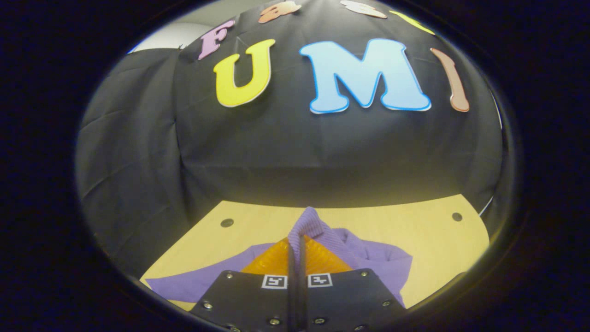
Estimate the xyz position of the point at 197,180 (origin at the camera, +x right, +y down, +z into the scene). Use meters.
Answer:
(-0.550, 0.070, 0.683)

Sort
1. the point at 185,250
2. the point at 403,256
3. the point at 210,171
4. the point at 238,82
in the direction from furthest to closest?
the point at 210,171 → the point at 238,82 → the point at 185,250 → the point at 403,256

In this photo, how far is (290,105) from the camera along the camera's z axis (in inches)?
16.47

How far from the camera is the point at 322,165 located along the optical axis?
45.8cm

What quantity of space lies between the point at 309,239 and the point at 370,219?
1.214 ft

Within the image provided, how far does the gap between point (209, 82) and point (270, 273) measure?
776 mm

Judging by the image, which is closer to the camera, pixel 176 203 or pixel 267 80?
pixel 267 80

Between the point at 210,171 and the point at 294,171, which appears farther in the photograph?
the point at 210,171

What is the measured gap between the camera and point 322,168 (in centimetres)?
46.2

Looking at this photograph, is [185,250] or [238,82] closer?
[185,250]

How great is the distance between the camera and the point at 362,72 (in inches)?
11.76

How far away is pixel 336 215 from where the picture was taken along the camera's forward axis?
46.6cm

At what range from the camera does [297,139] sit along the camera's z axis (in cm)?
45.1

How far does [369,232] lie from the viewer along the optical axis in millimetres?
353

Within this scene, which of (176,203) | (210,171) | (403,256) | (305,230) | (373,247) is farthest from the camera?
(176,203)

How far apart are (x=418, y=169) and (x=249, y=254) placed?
587mm

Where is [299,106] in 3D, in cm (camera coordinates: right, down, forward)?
(1.0, -21.9, 41.0)

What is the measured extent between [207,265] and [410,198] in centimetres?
71.5

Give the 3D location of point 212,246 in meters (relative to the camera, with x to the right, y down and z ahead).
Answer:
(-0.272, 0.283, 0.362)

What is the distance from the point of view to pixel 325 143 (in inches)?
16.84

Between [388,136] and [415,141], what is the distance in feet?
0.319

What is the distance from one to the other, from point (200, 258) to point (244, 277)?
436 mm

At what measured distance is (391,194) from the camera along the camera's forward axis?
1.390 ft
